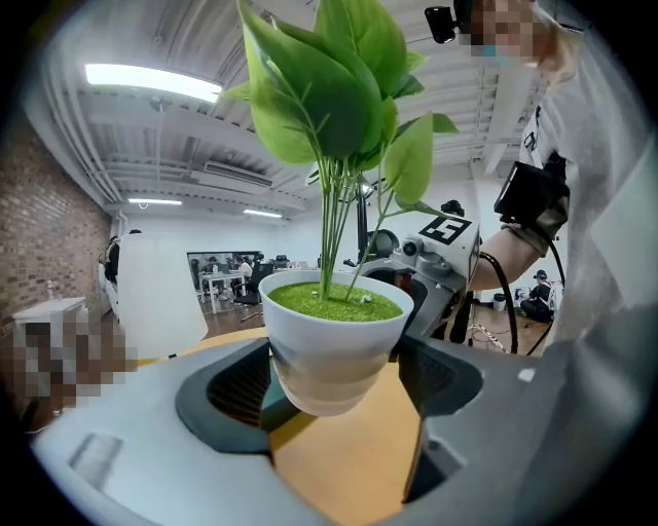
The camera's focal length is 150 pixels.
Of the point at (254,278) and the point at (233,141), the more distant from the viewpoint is the point at (254,278).
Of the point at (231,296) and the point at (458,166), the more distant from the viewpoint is the point at (231,296).
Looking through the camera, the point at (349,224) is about 4.52 m away.
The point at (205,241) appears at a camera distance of 4.05 m.
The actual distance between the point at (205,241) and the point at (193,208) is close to 1.10 m.
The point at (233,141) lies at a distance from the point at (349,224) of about 3.48 m.
